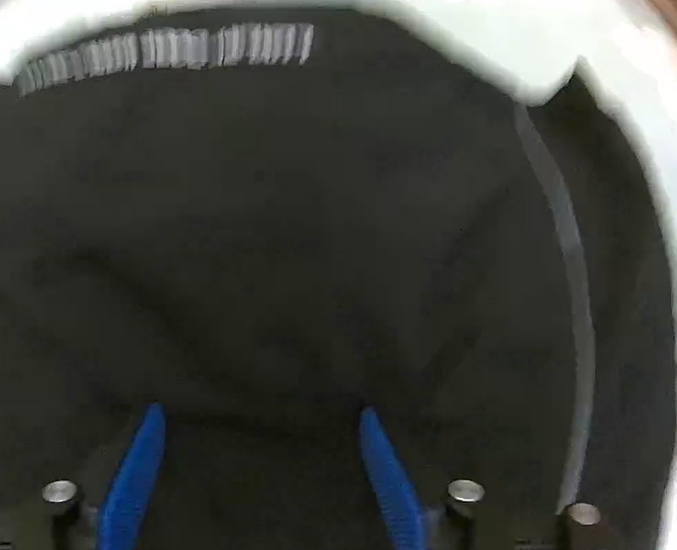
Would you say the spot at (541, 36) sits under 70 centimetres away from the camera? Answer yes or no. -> Yes.
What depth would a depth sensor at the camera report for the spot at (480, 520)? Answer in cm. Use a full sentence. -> Measured from the camera, the spot at (480, 520) is 6.6 centimetres away.
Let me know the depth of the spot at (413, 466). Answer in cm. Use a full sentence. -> In camera coordinates, the spot at (413, 466) has a depth of 8.5 centimetres.
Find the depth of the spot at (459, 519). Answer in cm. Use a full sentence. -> As far as I can tell, the spot at (459, 519) is 6.8 centimetres from the camera.
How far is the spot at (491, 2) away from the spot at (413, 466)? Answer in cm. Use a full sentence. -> The spot at (491, 2) and the spot at (413, 466) sit about 38.4 centimetres from each other.
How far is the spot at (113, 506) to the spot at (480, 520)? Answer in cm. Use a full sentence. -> Going straight from the spot at (113, 506) to the spot at (480, 520) covers 6.9 centimetres.
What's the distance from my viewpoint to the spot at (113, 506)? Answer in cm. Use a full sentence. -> From where the picture was taken, the spot at (113, 506) is about 6.4 centimetres away.
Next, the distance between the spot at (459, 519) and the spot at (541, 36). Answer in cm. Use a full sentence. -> From the spot at (459, 519) to the spot at (541, 36) it is 35.9 centimetres.
